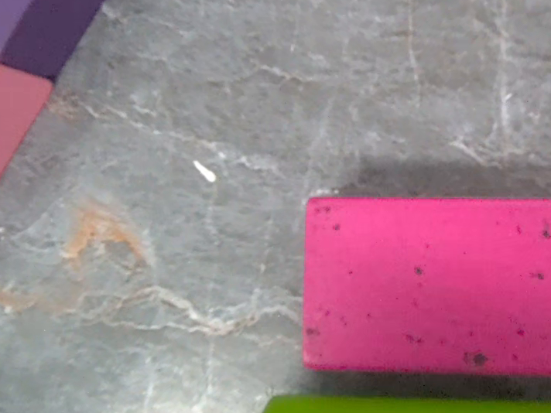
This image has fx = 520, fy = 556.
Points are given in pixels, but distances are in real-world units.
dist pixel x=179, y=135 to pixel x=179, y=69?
1.3 cm.
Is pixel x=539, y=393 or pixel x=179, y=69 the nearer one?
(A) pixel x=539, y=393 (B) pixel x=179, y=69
(A) pixel x=539, y=393
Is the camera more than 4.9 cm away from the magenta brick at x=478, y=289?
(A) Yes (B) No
(A) Yes
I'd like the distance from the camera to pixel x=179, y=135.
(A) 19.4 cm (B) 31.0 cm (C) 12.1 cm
(C) 12.1 cm
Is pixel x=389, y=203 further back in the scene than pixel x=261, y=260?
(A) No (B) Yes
(A) No
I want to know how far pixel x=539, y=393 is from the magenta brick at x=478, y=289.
2.8 cm.
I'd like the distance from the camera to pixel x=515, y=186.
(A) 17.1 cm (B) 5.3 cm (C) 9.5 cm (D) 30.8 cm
(C) 9.5 cm
